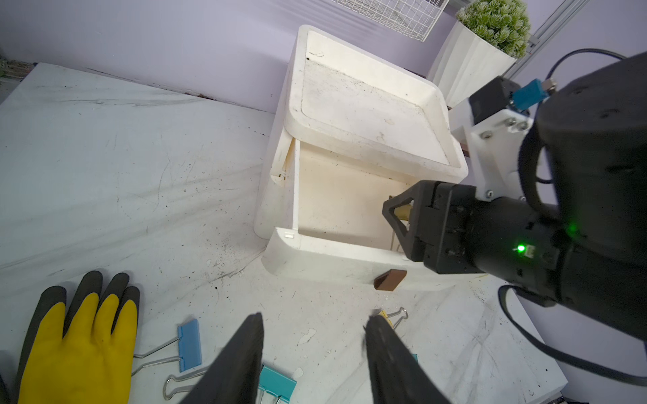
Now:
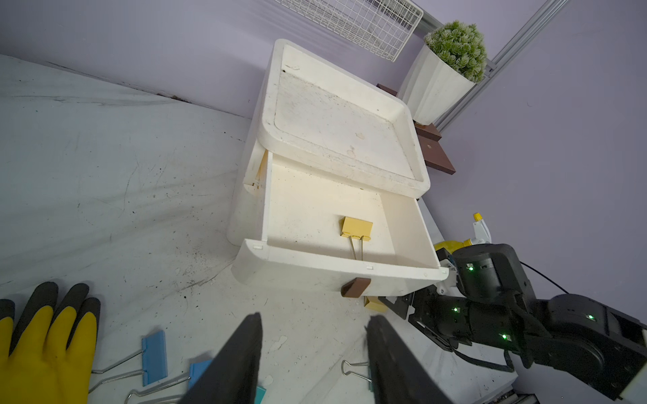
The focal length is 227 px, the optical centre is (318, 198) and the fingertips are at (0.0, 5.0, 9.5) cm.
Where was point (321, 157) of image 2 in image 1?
[350, 144]
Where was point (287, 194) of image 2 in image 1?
[314, 185]
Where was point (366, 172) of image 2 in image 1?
[398, 158]
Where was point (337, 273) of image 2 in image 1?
[371, 264]
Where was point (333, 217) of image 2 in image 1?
[362, 208]
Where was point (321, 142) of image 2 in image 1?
[350, 128]
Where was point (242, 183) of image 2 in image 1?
[269, 174]
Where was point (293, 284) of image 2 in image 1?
[323, 275]
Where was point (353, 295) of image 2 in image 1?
[387, 288]
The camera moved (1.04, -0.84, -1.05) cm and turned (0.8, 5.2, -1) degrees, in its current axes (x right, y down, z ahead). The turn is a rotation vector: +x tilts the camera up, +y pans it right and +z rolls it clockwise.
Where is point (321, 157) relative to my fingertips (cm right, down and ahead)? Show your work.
Same point in image 1: (350, 144)
Lens distortion: small
Without the rotation = (350, 144) rotated by (-0.8, -5.2, 1) degrees = (330, 148)
Parallax in x = 330 - 321 = 9 px, too small to triangulate
Depth ≈ 28.1 cm
Right of the camera ≈ 0.3 cm
Down from the camera ≈ -4.7 cm
From the fingertips = (right, down, depth) - fingertips = (0.3, -4.7, 28.1) - (0.0, 5.0, 9.5) = (0.3, -9.7, 18.6) cm
Between the fingers? no
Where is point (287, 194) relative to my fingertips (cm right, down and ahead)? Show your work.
Same point in image 1: (314, 185)
Lens distortion: small
Without the rotation = (314, 185) rotated by (-0.8, -5.2, 1) degrees = (294, 188)
Parallax in x = 294 - 287 = 7 px, too small to triangulate
Depth ≈ 33.1 cm
Right of the camera = (x - centre x) · depth / focal length = (287 - 318) · 33.1 / 227 = -4.5 cm
Down from the camera = (y - centre y) · depth / focal length = (194 - 198) · 33.1 / 227 = -0.6 cm
From the fingertips = (right, down, depth) - fingertips = (-4.5, -0.6, 33.1) - (0.0, 5.0, 9.5) = (-4.5, -5.6, 23.6) cm
Between the fingers? no
